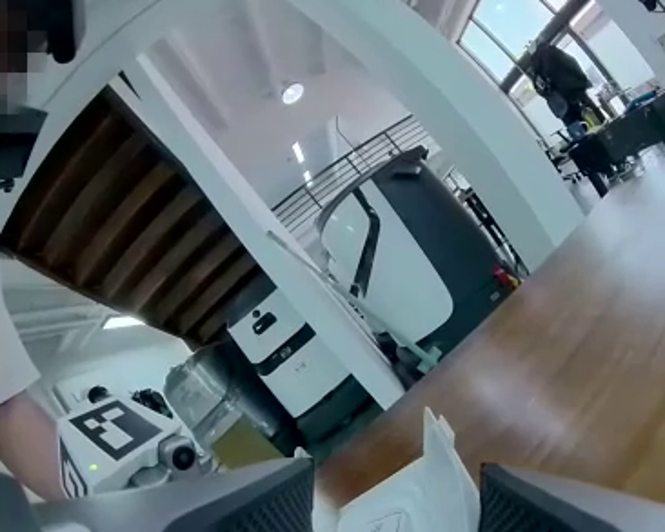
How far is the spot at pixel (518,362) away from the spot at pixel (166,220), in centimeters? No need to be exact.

244 centimeters

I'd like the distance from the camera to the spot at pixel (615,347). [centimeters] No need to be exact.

15 centimeters

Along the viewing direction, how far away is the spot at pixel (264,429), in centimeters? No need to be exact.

175 centimeters

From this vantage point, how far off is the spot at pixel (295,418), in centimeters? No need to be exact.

166 centimeters

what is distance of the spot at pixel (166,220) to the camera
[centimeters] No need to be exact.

211 centimeters

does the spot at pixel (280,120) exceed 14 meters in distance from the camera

Nope

